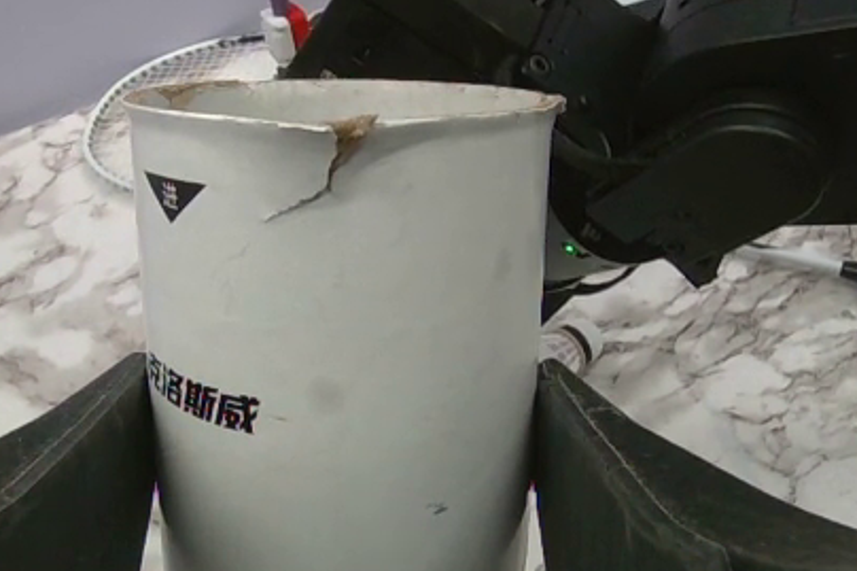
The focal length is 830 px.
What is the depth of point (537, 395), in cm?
13.6
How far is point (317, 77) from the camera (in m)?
0.234
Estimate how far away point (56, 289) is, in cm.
58.9
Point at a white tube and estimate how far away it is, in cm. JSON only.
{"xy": [344, 232], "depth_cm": 10.1}
